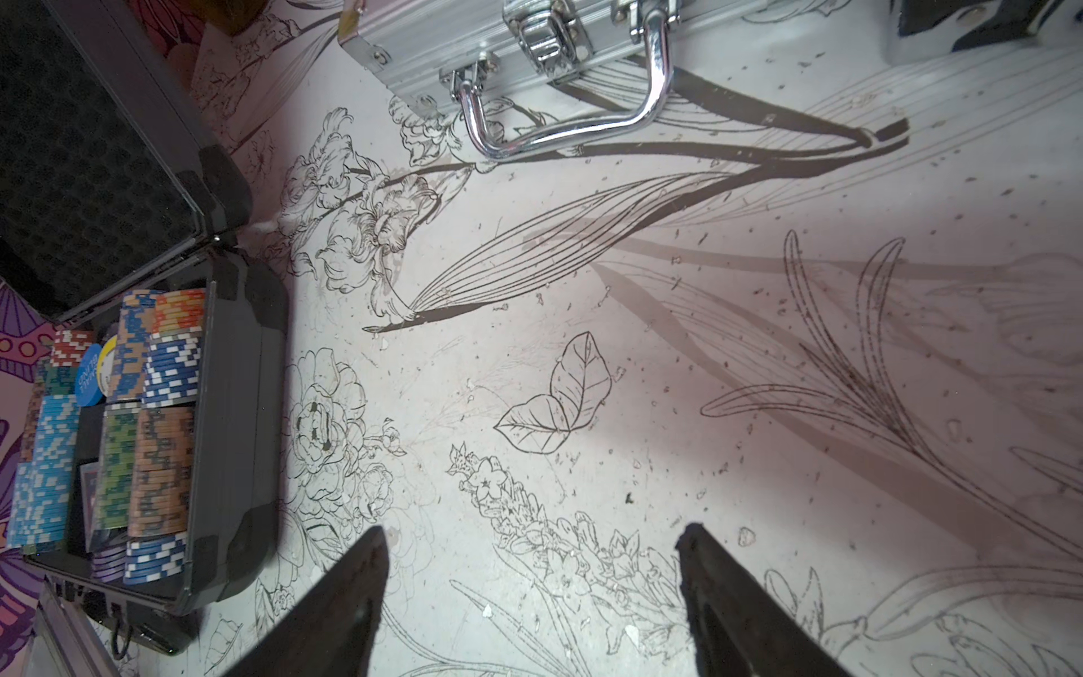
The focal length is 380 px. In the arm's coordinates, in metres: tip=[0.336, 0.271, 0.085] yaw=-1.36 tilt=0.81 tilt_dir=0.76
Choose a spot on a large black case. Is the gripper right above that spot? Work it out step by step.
Large black case: at (126, 198)
Spot straight below the gripper: (619, 497)
Offset right in the picture ~ -0.330 m
Offset up in the picture ~ 0.171 m
Picture right, in the arm's axes = (cos(yaw), sin(yaw)) = (cos(-1.36), sin(-1.36)) = (0.209, -0.978)
Picture up, in the arm's axes = (-sin(yaw), cos(yaw)) = (0.978, 0.209)
Move = offset right * picture right + offset up * picture up = -0.330 * (0.209, -0.978) + 0.171 * (0.978, 0.209) = (0.098, 0.358) m
New position = tip + move = (0.336, 0.271) + (0.098, 0.358) = (0.434, 0.629) m
Distance to move = sqrt(0.098**2 + 0.358**2) = 0.371 m
Lined up (within 0.02 m)? 0.371 >= 0.02, so no
